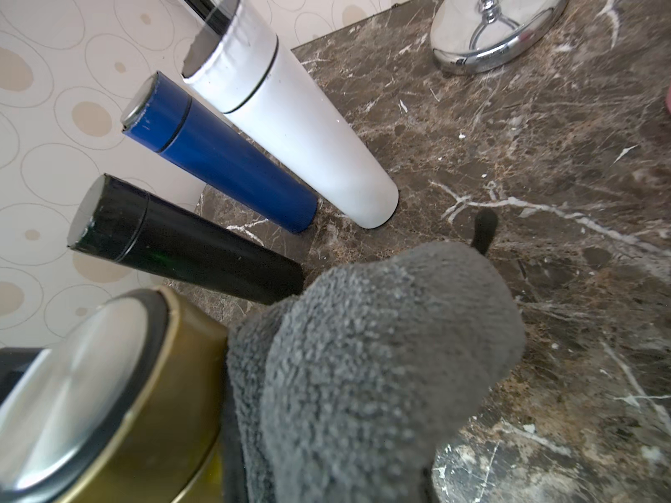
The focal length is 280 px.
The surface at (449,81) and the surface at (502,436) sit about 351 mm from each other.
The surface at (600,269) and the surface at (526,399) sit about 105 mm from each other.
The surface at (52,74) and the surface at (238,151) sit about 476 mm from each other.
